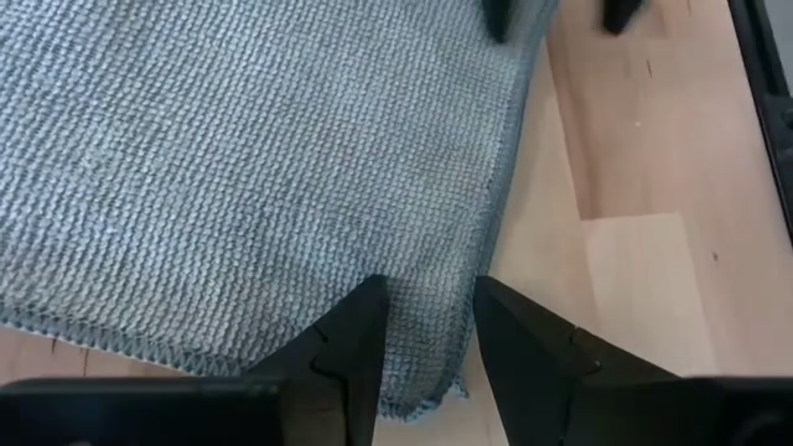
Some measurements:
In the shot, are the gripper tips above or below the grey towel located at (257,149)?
below
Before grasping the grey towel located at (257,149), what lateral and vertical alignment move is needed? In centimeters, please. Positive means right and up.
(-4.8, 3.8)
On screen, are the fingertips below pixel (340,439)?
no
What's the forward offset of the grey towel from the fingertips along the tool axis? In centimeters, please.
0.9
